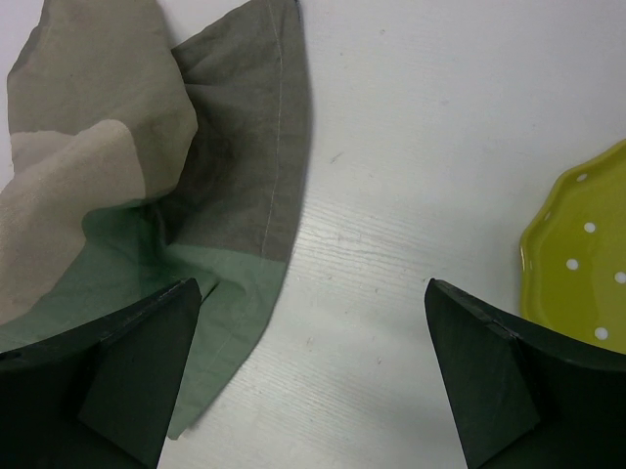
How far away from the viewer does the cloth located at [147, 195] sit? In m, please. Number only.
Answer:
0.251
What's the distance from my viewpoint to the spot at pixel [218, 216]? In m, please. Number only.
Answer:
0.318
What's the depth to the spot at pixel [446, 190]? In m, please. Number only.
Answer:
0.291
What distance is the plate located at [587, 264] from the camera at? In m, please. Number only.
Answer:
0.256
Distance from the plate located at [587, 264] to the cloth located at [147, 195]? In m, please. Number only.
Answer:
0.297
Please compare the spot at pixel [169, 216] and the spot at pixel [59, 199] and say which is nearer to the camera.
Answer:
spot at pixel [59, 199]
Estimate the true distance between the spot at pixel [79, 454] and the spot at pixel [535, 138]. In m, please. Number only.
Answer:
0.321
